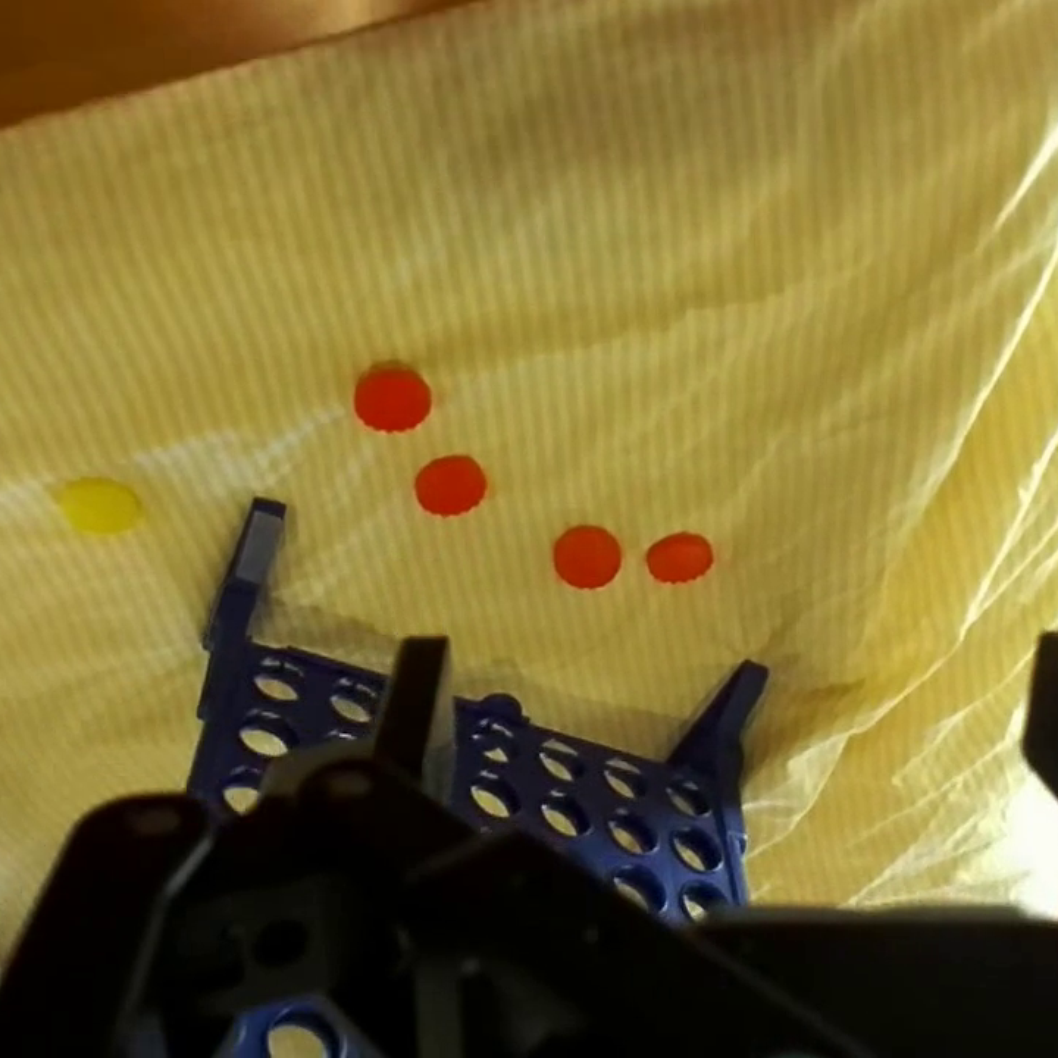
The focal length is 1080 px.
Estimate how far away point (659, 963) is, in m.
0.083
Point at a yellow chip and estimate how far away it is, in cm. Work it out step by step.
Position in the image: (97, 503)
Opposite edges: (58, 506), (143, 506)
Size in pixels = 143 - 58 = 85 px
Actual size ~ 3.6 cm
Distance from the camera = focal length * actual size / size in pixels = 1080 * 3.6 / 85 = 45.7 cm
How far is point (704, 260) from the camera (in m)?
0.430
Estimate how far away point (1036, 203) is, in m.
0.422
